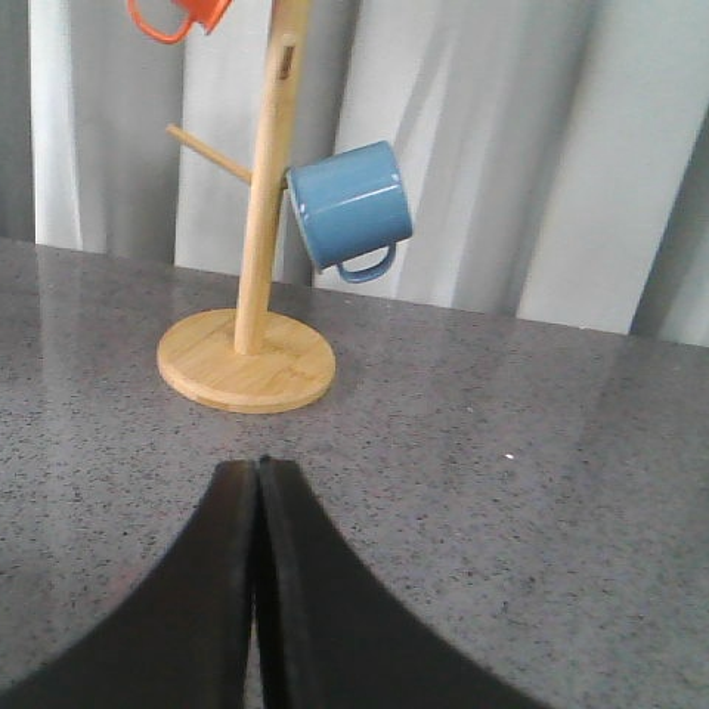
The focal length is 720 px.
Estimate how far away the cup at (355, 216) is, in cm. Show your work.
True span: about 6.9 cm
Opposite edges: (302, 232), (406, 201)
Apparent span = sqrt((406 - 302)^2 + (232 - 201)^2) = 109 px
Distance from the camera = focal length * true span / apparent span = 720 * 6.9 / 109 = 45.6 cm
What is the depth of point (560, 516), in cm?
42.1
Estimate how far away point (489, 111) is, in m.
0.56
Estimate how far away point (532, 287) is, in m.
0.63
